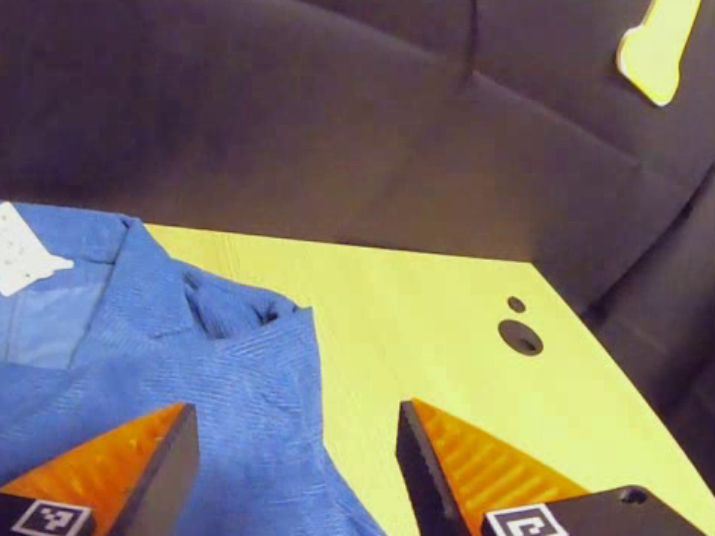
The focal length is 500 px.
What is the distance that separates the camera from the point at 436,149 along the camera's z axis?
1.357 feet

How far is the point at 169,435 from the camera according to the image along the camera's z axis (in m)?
0.105

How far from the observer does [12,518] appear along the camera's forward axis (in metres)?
0.052

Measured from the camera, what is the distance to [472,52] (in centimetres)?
34.3

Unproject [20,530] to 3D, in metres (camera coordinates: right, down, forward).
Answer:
(-0.049, 0.047, 0.050)

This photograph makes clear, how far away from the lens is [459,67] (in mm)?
351

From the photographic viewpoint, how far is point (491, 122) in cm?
40.0

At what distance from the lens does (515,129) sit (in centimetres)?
41.2

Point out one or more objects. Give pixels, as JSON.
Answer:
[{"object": "yellow wooden table", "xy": [439, 324]}, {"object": "white label", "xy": [5, 243]}]

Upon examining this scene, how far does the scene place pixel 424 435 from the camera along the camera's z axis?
0.113 metres
